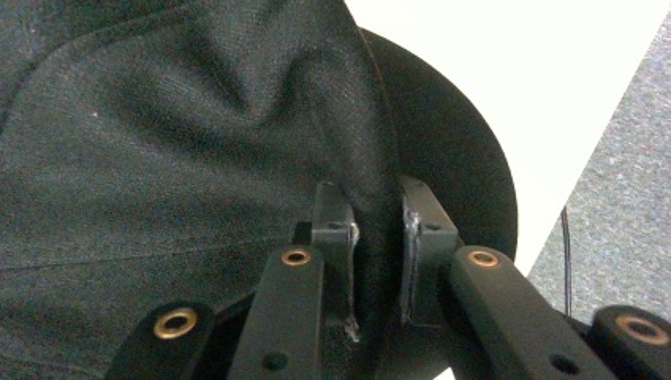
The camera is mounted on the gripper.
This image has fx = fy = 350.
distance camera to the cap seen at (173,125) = 5.4 in.
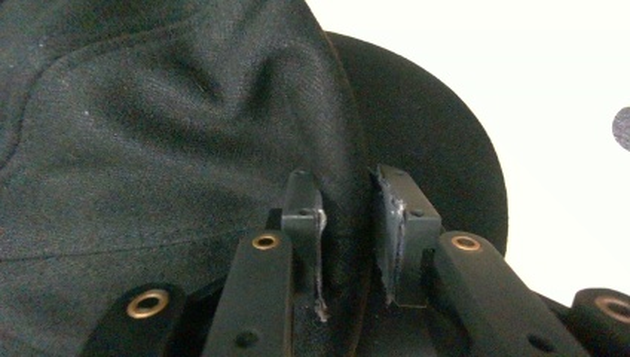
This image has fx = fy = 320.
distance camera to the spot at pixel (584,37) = 12.2 in.
